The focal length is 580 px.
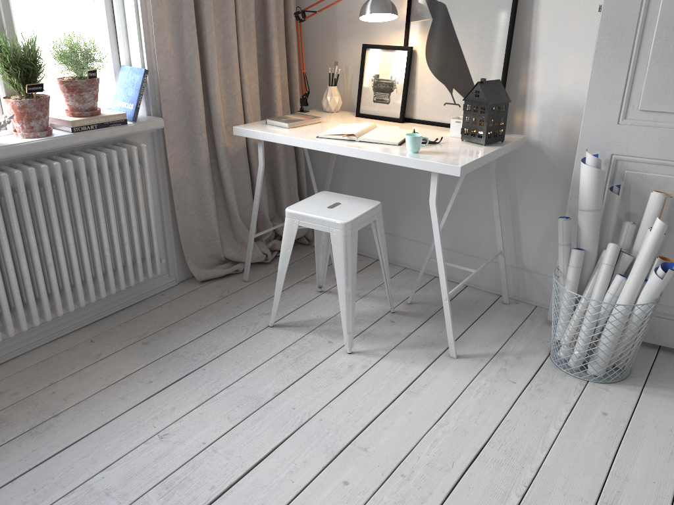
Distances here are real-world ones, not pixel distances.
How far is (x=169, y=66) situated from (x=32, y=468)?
63.4 inches

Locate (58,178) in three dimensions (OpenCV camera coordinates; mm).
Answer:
(-1021, -264, 2143)

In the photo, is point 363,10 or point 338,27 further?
point 338,27

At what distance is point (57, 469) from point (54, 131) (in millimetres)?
1241

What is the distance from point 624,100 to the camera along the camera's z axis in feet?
6.94

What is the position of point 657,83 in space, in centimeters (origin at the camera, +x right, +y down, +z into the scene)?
(112, -59, 205)

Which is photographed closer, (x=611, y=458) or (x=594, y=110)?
(x=611, y=458)

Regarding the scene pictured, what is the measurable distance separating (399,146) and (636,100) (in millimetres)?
862

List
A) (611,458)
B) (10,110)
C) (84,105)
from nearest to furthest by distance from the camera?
(611,458) < (10,110) < (84,105)

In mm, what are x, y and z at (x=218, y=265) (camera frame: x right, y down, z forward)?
(-597, 78, 2931)

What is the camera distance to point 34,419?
1936 millimetres

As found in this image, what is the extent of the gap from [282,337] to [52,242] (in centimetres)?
96

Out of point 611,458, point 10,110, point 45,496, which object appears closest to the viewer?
point 45,496

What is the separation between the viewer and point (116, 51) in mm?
2452

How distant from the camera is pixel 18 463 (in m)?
1.75

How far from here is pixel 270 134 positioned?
8.06 feet

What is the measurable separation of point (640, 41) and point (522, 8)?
0.51m

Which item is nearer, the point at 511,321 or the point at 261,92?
the point at 511,321

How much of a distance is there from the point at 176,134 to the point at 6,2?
2.59 ft

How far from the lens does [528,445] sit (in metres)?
1.85

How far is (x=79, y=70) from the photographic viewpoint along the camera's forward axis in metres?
2.19

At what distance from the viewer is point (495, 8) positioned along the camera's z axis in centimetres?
236

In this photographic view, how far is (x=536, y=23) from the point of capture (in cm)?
234
